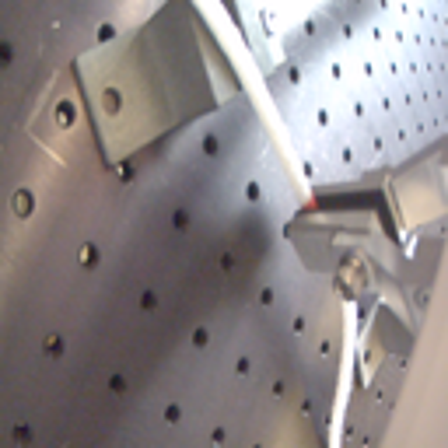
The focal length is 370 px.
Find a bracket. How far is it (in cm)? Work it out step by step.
Pixel: (131, 92)
Edge pixels: (90, 113), (199, 50)
Size in the image = √((199 − 90)² + (113 − 50)²) = 126 px
Actual size ≈ 3.6 cm
Depth = focal length × actual size / size in the image = 370 × 3.6 / 126 = 10.6 cm
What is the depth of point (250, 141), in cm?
14.5
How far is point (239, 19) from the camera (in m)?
0.11
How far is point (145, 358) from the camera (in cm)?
12.0
